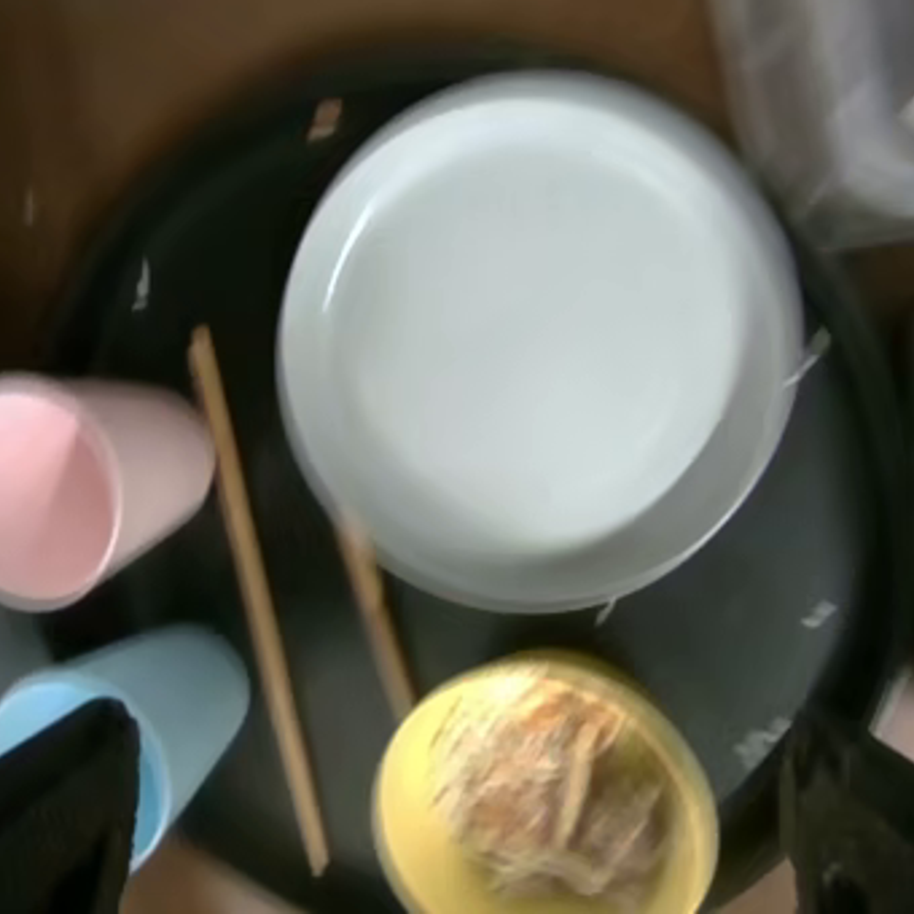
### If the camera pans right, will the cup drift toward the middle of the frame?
no

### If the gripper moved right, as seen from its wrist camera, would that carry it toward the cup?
no

